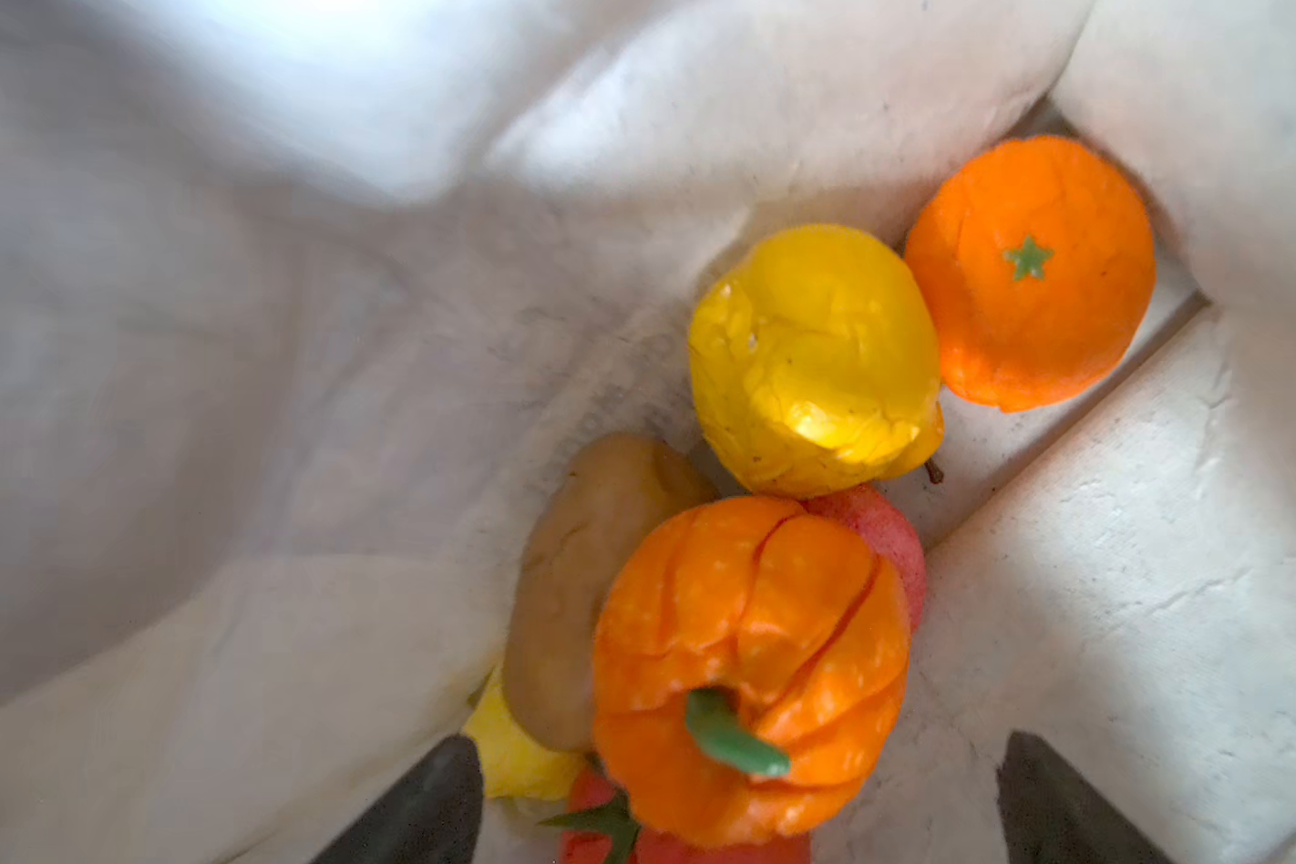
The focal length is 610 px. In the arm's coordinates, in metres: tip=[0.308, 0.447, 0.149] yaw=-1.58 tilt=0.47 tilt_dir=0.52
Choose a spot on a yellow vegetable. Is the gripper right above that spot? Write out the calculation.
Yellow vegetable: pixel (811, 340)
Where the gripper would land: (762, 696)
Gap right in the image ≈ 0.005 m
Gap up in the image ≈ 0.065 m
Image right, in the arm's axes = (cos(yaw), sin(yaw)) = (cos(-1.58), sin(-1.58)) = (-0.009, -1.000)
Image up, in the arm's axes = (-sin(yaw), cos(yaw)) = (1.000, -0.009)
Move = gap right × image right + gap up × image up = 0.005 × (-0.009, -1.000) + 0.065 × (1.000, -0.009) = (0.065, -0.006) m
Goal = tip + move = (0.308, 0.447) + (0.065, -0.006) = (0.373, 0.441) m
Distance to move = √(0.065² + (-0.006)²) = 0.065 m
Lined up (within 0.02 m)? 0.065 ≥ 0.02, so no
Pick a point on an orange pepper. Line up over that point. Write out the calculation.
Orange pepper: pixel (756, 606)
Where the gripper would land: (762, 696)
Gap right in the image ≈ -0.002 m
Gap up in the image ≈ 0.015 m
Image right, in the arm's axes = (cos(yaw), sin(yaw)) = (cos(-1.58), sin(-1.58)) = (-0.009, -1.000)
Image up, in the arm's axes = (-sin(yaw), cos(yaw)) = (1.000, -0.009)
Move = gap right × image right + gap up × image up = -0.002 × (-0.009, -1.000) + 0.015 × (1.000, -0.009) = (0.015, 0.002) m
Goal = tip + move = (0.308, 0.447) + (0.015, 0.002) = (0.323, 0.449) m
Distance to move = √(0.015² + 0.002²) = 0.015 m
Lined up already (within 0.02 m)? 0.015 < 0.02, so yes
